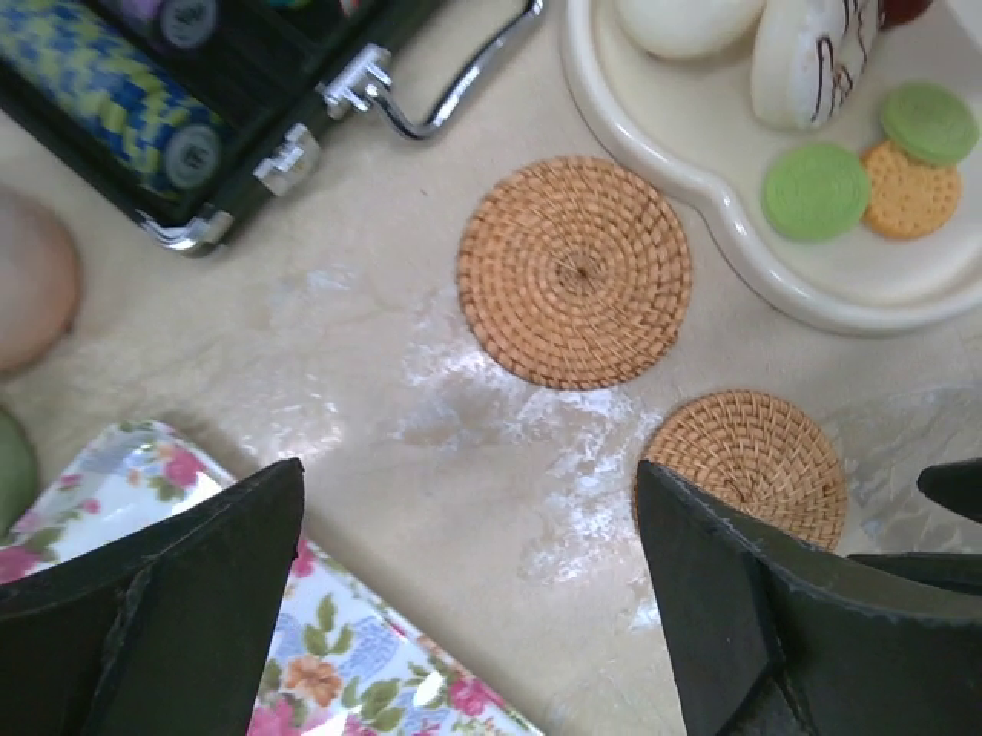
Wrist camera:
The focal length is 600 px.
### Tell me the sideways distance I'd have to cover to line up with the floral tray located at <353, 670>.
left by 0.057 m

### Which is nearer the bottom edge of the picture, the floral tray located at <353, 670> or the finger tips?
the floral tray located at <353, 670>

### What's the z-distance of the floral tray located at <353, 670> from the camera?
roughly 0.262 m

